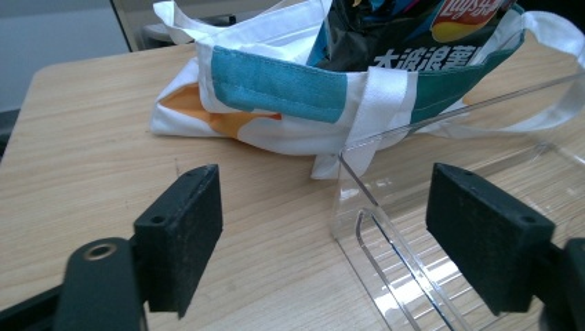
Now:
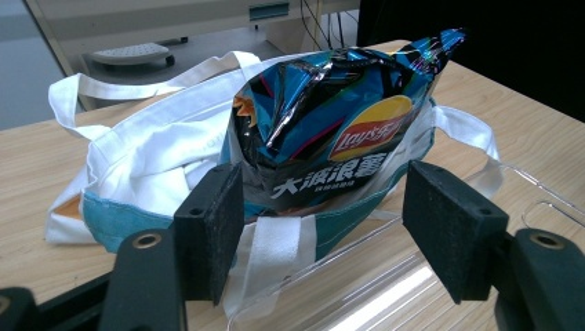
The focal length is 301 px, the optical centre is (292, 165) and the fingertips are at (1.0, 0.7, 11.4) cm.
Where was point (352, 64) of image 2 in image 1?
out of view
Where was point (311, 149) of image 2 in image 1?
[421, 6]
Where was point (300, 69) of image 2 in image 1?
out of view
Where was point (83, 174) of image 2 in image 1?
[186, 69]
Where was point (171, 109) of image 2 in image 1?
[256, 30]
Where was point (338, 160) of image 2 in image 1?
[435, 39]
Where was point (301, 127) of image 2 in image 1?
out of view
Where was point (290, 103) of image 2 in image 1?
out of view
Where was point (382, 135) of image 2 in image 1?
[482, 12]
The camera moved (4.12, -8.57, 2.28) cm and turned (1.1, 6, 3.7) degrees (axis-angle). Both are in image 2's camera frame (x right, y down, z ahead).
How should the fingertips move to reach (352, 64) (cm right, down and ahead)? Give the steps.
Match in image 1: out of view, so can't triangulate
Estimated depth ≈ 13.9 cm
Right of the camera = (x - centre x) * depth / focal length = (352 - 292) * 13.9 / 301 = 2.8 cm
Down from the camera = (y - centre y) * depth / focal length = (64 - 165) * 13.9 / 301 = -4.7 cm
From the fingertips = (right, down, depth) - fingertips = (2.8, -4.7, 13.9) - (1.0, 0.7, 11.4) = (1.8, -5.4, 2.5) cm
Would the fingertips close on that exact spot? no
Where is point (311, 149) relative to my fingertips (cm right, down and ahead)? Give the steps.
Match in image 1: (421, 6)
Lens distortion: small
With the camera's turn undone = (421, 6) rotated by (-1.1, -6, -3.7) degrees = (374, 12)
Disparity in y = 12 - 149 = -137 px
Pixels from centre = 12 - 165 = -153 px
Depth = (focal length * move down - pixels from centre * move ahead) / disparity = (301 * (-8.57) - (-153) * 2.28) / (-137) = (-2579.57 - (-348.84)) / (-137) = -2230.73 / (-137) = 16.3 cm
Right of the camera = (x - centre x) * depth / focal length = (311 - 292) * 16.3 / 301 = 1.0 cm
Down from the camera = (y - centre y) * depth / focal length = (149 - 165) * 16.3 / 301 = -0.9 cm
From the fingertips = (right, down, depth) - fingertips = (1.0, -0.9, 16.3) - (1.0, 0.7, 11.4) = (0.0, -1.6, 4.9) cm
Would the fingertips close on that exact spot? no
